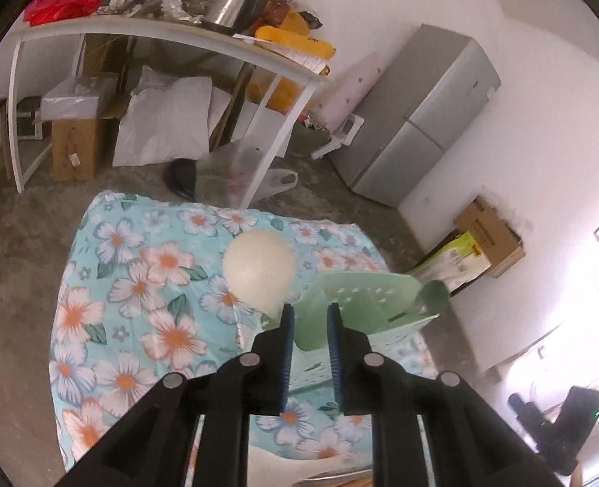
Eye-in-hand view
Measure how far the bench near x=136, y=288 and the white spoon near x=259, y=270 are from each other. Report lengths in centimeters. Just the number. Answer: 17
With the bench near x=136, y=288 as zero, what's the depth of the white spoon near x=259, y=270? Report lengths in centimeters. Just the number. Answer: -6
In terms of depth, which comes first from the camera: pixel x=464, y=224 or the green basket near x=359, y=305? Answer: green basket near x=359, y=305
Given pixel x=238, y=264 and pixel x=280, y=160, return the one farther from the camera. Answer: pixel x=280, y=160
